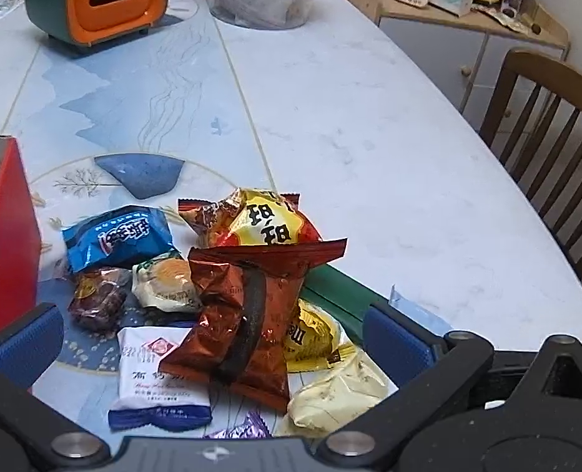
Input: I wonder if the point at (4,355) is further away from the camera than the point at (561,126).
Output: No.
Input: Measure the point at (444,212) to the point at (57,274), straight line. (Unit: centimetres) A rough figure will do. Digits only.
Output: 37
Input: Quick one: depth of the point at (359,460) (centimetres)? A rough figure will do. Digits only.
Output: 6
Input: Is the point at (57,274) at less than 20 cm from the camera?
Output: No.
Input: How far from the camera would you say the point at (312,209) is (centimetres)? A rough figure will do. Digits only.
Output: 44
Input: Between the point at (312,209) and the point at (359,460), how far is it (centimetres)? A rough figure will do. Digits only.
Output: 38
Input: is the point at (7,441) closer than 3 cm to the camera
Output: No.
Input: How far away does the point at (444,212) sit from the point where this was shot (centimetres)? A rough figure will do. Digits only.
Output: 47
